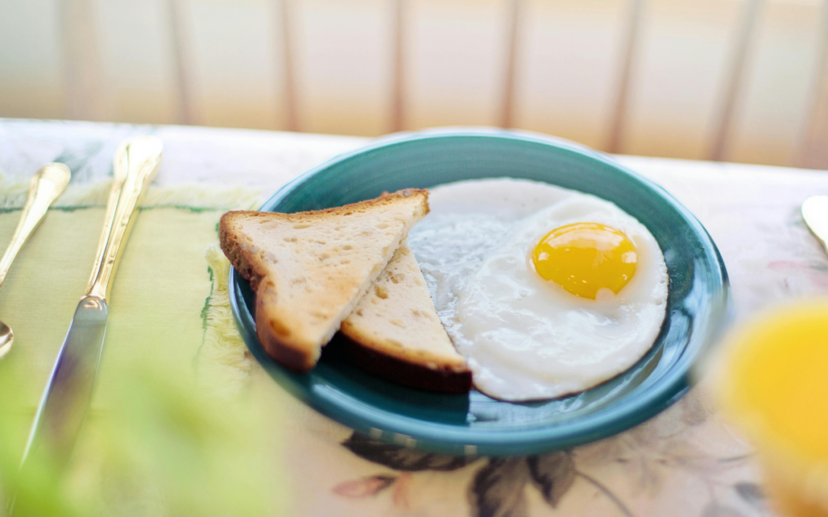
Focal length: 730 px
Input: Who's farther from the camera here, the fried egg at <540, 283> or the teal plate at <474, 407>? Use a full sentence.
Output: In terms of distance to the camera, between the fried egg at <540, 283> and the teal plate at <474, 407> the larger belongs to the fried egg.
Input: Estimate the physical length of the teal plate at <474, 407> from the picture. Use a full sentence.
Output: Lengthwise, the teal plate at <474, 407> comes in at around 0.220 meters.
Input: What gripper opening do I need for the fried egg at <540, 283>? Tell me briefly.
Output: In reality, the fried egg at <540, 283> is 0.115 meters wide.
Input: Find the distance between the butter knife at <90, 310> and the camera. Tell me briefly.
Output: The butter knife at <90, 310> sits 0.333 meters from the camera.
Input: The fried egg at <540, 283> to the teal plate at <474, 407>, how far? Use a full sentence.
Output: The estimated distance from the teal plate at <474, 407> to the fried egg at <540, 283> is 0.098 meters.
